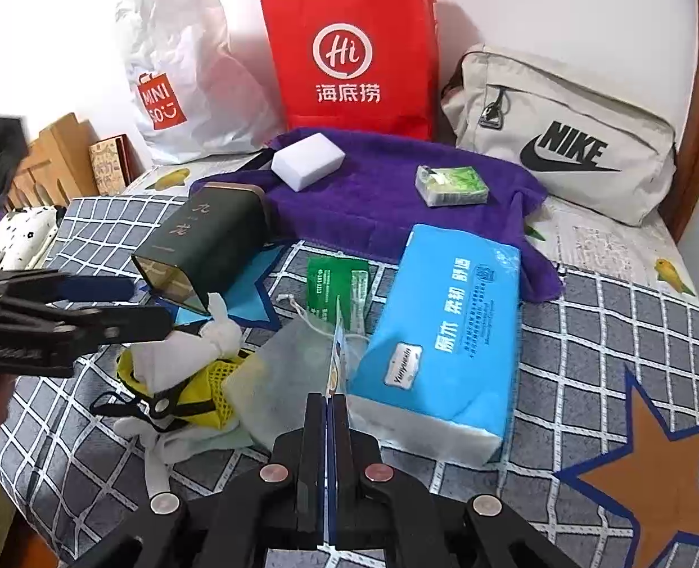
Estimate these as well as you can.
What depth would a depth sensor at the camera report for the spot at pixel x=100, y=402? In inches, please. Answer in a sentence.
That's 9 inches.
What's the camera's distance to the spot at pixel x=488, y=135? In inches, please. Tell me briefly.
Estimated at 16 inches.
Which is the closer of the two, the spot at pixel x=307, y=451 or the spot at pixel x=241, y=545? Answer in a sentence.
That would be the spot at pixel x=241, y=545.
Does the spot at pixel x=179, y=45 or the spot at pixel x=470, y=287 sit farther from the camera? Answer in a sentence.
The spot at pixel x=179, y=45 lies farther out.
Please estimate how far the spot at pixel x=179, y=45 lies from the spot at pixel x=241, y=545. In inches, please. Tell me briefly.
roughly 22 inches
